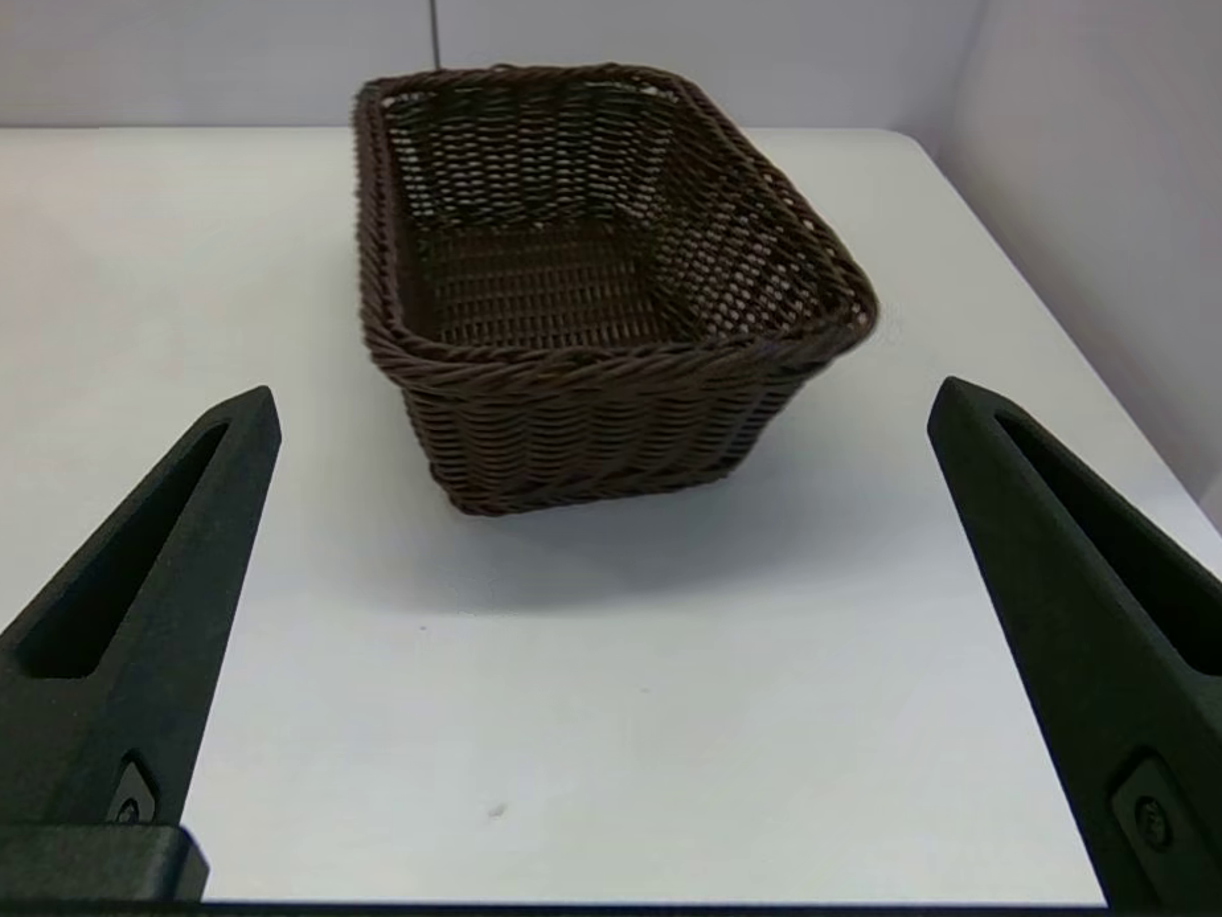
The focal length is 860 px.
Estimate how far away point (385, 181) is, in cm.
39.8
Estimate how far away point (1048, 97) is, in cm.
52.6
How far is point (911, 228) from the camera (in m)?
0.555
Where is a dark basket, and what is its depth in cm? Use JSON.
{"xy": [619, 293], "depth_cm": 48.4}
